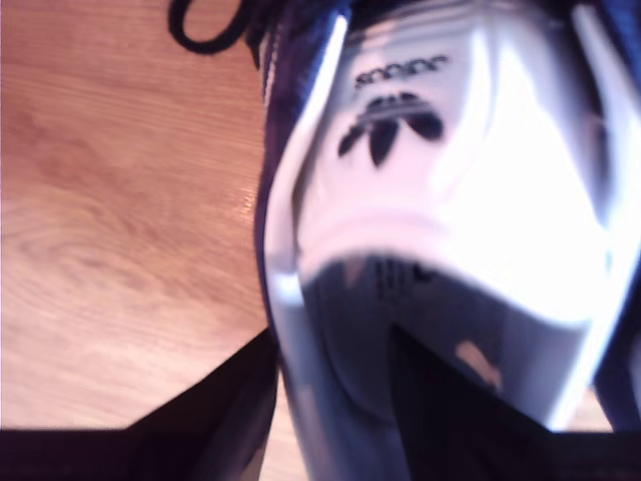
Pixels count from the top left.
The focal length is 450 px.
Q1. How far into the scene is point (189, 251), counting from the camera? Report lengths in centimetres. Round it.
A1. Maybe 19 centimetres.

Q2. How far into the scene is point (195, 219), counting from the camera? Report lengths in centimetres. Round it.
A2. Maybe 19 centimetres.

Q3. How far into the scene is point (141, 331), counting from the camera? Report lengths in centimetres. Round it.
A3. Maybe 20 centimetres.

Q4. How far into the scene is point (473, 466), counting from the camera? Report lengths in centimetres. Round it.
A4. Maybe 7 centimetres.

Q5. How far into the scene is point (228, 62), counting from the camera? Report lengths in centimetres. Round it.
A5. Maybe 17 centimetres.

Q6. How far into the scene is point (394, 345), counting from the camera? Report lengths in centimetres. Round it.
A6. Maybe 12 centimetres.

